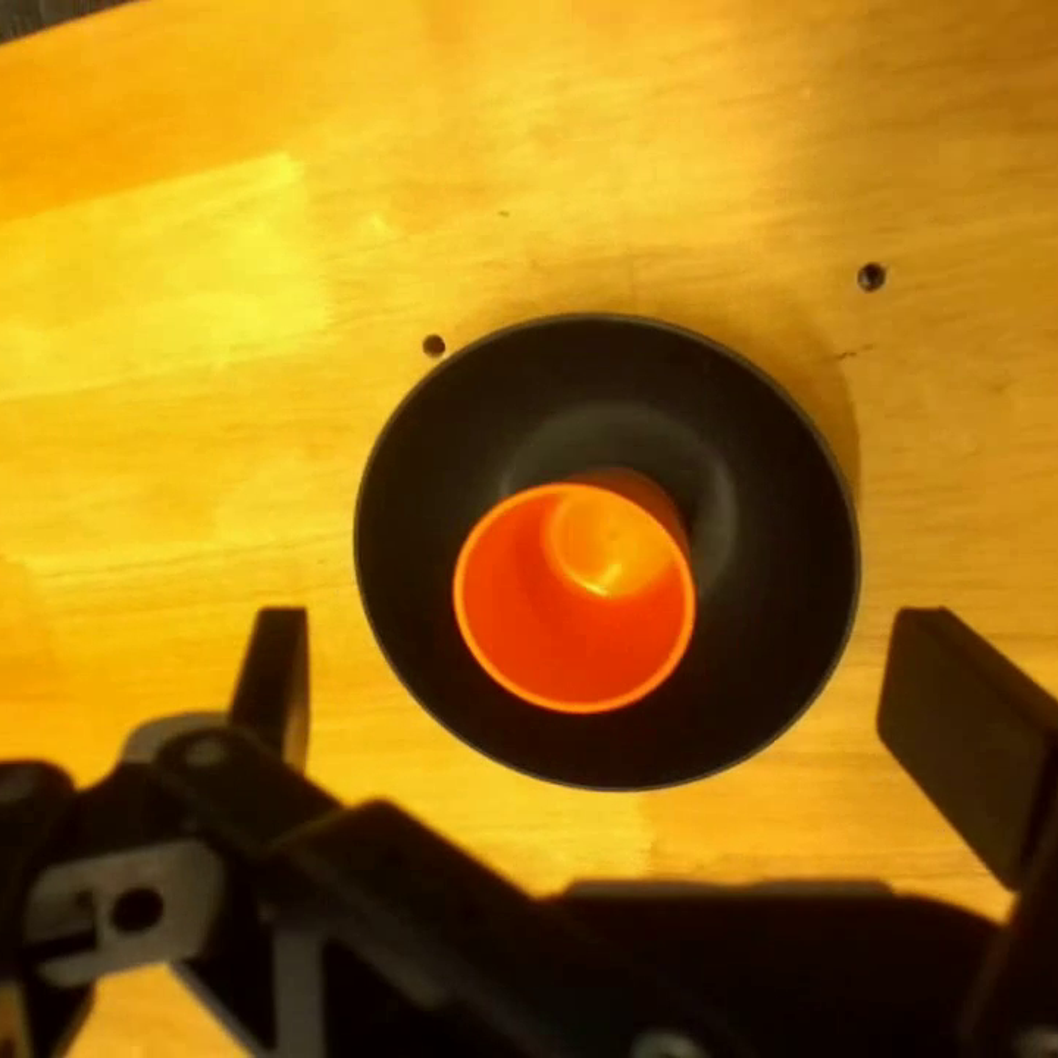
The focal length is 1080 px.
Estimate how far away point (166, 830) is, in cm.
11.0
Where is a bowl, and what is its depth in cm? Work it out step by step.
Location: (773, 632)
Opposite edges: (354, 551), (857, 551)
Size in pixels = 857 - 354 = 503 px
Physical size ≈ 17.5 cm
Distance from the camera = focal length * physical size / size in pixels = 1080 * 17.5 / 503 = 37.6 cm
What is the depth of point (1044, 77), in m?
0.341
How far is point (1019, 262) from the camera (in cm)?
35.9
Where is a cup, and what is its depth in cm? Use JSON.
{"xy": [567, 617], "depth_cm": 39.5}
